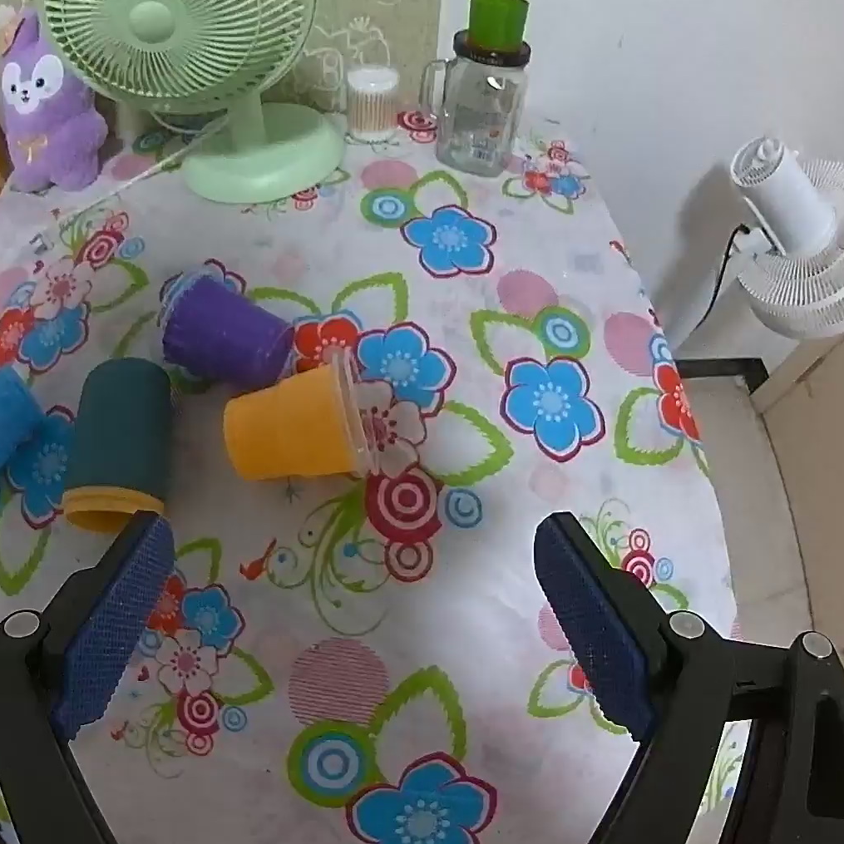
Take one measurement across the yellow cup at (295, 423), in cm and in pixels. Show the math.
Actual size ~ 8.0 cm
Opposite edges: (225, 437), (358, 411)
Size in pixels = sqrt((358 - 225)**2 + (437 - 411)**2) = 136 px
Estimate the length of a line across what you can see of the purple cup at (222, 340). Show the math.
Actual size ~ 6.0 cm
Opposite edges: (204, 377), (244, 297)
Size in pixels = sqrt((244 - 204)**2 + (377 - 297)**2) = 89 px
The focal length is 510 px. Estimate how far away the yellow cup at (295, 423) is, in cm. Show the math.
Distance from the camera = focal length * actual size / size in pixels = 510 * 8.0 / 136 = 30.0 cm
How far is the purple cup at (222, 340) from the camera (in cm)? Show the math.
Distance from the camera = focal length * actual size / size in pixels = 510 * 6.0 / 89 = 34.4 cm
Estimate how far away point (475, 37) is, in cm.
37.5
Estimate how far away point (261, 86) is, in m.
0.36
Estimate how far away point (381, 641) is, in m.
0.27
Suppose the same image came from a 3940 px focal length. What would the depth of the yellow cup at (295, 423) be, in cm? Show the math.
Distance from the camera = focal length * actual size / size in pixels = 3940 * 8.0 / 136 = 231.8 cm
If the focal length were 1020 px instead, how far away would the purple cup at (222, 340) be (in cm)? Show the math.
Distance from the camera = focal length * actual size / size in pixels = 1020 * 6.0 / 89 = 68.8 cm
